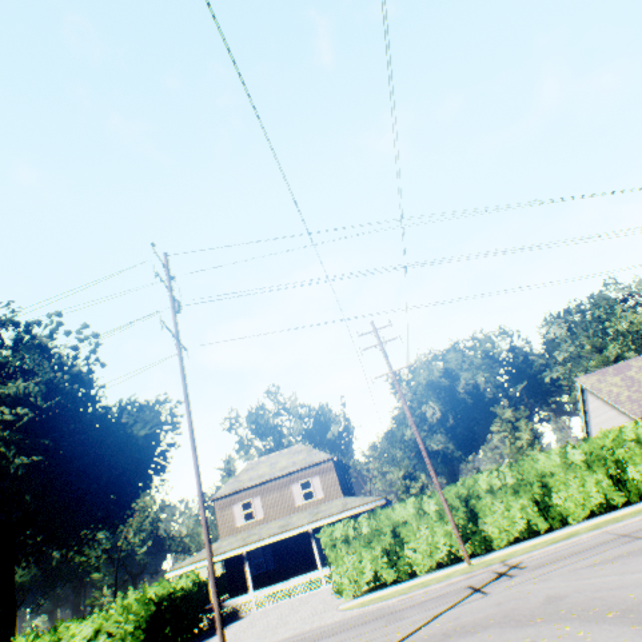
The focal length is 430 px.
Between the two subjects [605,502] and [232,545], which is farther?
[232,545]

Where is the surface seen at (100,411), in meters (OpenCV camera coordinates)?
(-25.78, 10.45, 50.43)

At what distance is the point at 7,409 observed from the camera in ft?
133

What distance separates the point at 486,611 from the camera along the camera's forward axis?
12019mm

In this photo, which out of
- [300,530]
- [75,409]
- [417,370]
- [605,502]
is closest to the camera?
[605,502]

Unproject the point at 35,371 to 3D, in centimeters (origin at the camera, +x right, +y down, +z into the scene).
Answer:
(-3279, 568, 4899)

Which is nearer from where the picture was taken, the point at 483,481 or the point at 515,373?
the point at 483,481

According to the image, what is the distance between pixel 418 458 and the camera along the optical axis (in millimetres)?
71124

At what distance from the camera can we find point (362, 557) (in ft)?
70.0

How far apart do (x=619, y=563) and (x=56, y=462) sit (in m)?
53.2

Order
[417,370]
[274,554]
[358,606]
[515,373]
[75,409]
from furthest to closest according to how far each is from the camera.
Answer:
[515,373] > [417,370] > [75,409] > [274,554] > [358,606]

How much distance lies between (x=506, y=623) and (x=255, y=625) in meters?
18.0

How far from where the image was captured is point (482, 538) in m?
21.0

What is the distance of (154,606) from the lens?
79.5ft

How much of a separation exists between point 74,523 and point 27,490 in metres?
8.40

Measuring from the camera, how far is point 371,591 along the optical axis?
21817 mm

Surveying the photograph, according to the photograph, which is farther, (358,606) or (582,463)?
(582,463)

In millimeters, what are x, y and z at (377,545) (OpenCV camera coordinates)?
(2667, 10686, 21495)

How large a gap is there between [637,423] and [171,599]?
2769cm

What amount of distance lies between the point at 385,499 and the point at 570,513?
13210 millimetres

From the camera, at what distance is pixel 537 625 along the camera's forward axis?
32.1 feet

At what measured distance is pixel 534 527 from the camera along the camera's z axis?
810 inches

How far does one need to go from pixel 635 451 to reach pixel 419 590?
12.4 metres
